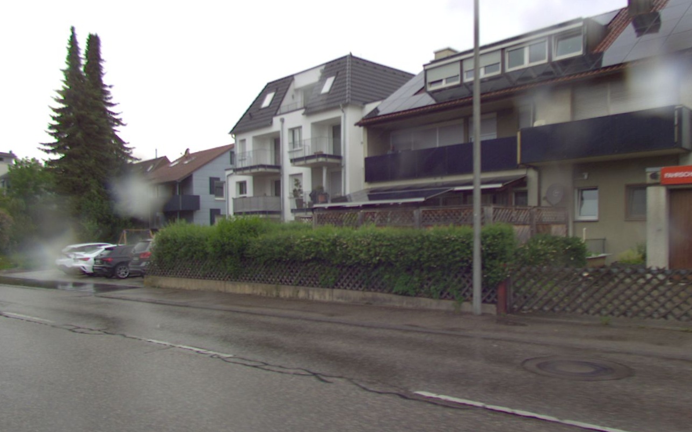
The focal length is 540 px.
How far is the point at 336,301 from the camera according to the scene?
12947 mm

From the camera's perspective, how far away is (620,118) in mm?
16597

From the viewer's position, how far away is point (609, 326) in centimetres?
866

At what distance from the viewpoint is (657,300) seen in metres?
10.4

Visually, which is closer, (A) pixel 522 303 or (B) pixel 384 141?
(A) pixel 522 303

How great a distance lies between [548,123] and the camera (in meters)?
19.6

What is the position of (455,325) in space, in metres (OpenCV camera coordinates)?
(1.92, 1.87, 9.28)

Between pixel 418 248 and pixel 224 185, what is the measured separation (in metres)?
38.2

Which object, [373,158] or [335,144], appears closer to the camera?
[373,158]

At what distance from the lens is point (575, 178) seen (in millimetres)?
18893

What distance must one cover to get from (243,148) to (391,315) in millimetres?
29154

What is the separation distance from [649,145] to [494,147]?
6078mm

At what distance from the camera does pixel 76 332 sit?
10.0m

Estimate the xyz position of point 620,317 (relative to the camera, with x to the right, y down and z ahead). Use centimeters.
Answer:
(478, 172, 912)

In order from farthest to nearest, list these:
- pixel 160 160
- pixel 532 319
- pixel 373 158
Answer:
pixel 160 160, pixel 373 158, pixel 532 319

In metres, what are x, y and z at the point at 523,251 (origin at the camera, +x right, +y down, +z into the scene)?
(3.86, 0.75, 11.49)

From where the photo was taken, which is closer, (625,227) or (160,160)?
(625,227)

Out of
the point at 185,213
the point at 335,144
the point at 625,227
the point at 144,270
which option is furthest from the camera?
the point at 185,213

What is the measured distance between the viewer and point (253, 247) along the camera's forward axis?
14755 millimetres

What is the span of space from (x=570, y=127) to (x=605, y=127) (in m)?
1.10

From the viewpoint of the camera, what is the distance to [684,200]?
496 inches

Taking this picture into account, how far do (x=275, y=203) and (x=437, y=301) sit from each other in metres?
23.9

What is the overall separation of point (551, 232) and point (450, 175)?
10.2 meters
